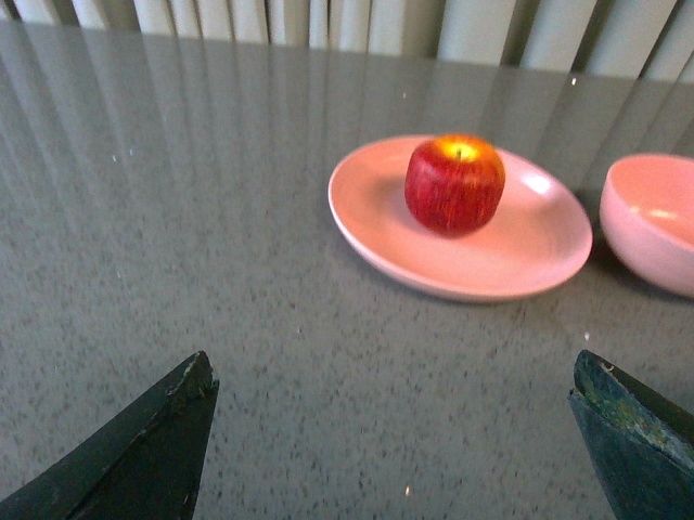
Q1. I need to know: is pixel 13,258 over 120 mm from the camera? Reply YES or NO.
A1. YES

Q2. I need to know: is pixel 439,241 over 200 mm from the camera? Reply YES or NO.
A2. YES

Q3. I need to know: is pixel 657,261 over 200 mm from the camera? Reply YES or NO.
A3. YES

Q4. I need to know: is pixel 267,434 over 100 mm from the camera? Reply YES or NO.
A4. YES

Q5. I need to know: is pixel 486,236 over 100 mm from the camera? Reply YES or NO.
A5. YES

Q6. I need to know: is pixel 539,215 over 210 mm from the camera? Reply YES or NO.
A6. YES

